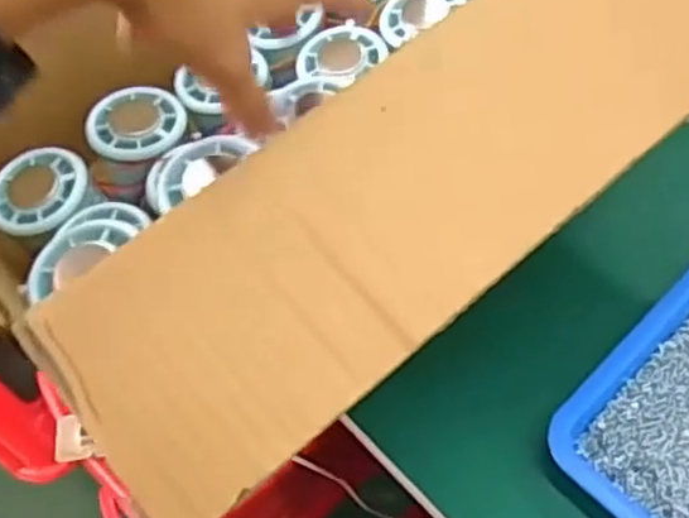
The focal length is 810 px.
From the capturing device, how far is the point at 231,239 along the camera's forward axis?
310 mm

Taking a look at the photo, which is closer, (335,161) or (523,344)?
(335,161)

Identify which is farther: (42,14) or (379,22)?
(379,22)

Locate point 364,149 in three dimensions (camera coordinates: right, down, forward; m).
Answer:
(0.008, -0.043, 0.323)

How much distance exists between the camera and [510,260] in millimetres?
304

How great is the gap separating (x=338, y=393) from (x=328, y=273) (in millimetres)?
45

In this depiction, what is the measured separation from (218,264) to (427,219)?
80 millimetres

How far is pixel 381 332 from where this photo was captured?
0.297 metres

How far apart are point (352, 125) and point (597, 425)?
0.209m

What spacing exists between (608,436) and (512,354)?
8.1 cm

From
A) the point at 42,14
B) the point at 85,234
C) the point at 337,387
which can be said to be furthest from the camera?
the point at 85,234

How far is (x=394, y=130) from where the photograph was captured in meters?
0.328

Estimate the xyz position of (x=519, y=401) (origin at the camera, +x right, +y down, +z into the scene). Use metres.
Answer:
(0.102, 0.083, 0.469)

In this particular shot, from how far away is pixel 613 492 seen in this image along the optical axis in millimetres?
396

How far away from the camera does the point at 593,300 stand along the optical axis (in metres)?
0.491

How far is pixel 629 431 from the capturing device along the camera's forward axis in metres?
0.410

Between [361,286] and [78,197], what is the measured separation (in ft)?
0.773

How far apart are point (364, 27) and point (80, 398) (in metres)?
0.319

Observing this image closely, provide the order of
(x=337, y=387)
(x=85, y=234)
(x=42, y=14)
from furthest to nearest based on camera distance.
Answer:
(x=85, y=234) → (x=337, y=387) → (x=42, y=14)

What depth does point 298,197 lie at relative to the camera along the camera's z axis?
1.028 ft

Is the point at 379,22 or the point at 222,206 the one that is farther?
the point at 379,22

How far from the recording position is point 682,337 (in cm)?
43.5

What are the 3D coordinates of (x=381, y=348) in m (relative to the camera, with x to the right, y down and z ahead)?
(0.014, 0.032, 0.296)
